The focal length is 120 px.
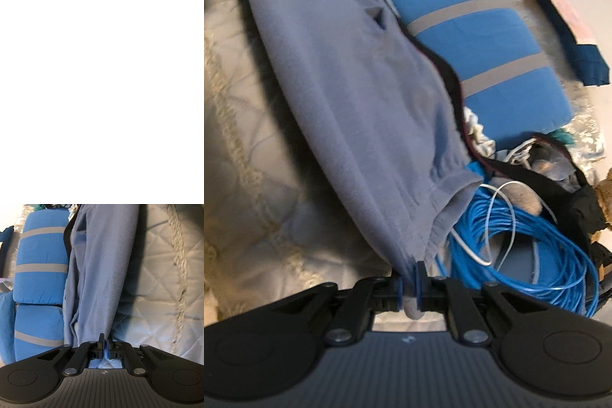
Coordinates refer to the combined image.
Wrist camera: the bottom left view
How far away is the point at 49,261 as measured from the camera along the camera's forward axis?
1.733 ft

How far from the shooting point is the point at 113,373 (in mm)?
60

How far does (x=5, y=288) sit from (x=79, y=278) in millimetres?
700

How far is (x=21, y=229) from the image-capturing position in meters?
0.540

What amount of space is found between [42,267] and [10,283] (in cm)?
30.8

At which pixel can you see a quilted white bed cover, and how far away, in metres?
[176,285], 0.107 metres

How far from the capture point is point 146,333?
0.130 metres

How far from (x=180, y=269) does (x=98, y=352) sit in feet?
0.398

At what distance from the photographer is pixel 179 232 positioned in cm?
9.6

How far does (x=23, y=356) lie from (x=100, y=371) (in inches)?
28.72

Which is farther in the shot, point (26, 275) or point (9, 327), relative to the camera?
point (9, 327)

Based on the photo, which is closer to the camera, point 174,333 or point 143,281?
point 174,333

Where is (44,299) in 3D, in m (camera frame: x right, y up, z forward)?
(-0.308, 0.034, 0.567)

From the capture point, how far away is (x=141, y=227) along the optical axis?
130mm

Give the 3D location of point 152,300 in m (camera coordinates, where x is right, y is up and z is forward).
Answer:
(0.058, 0.006, 0.128)

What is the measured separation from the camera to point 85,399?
0.037 m

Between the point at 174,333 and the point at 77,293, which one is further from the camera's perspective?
the point at 77,293

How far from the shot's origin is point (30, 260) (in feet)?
1.669

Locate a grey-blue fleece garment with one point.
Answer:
[104,266]
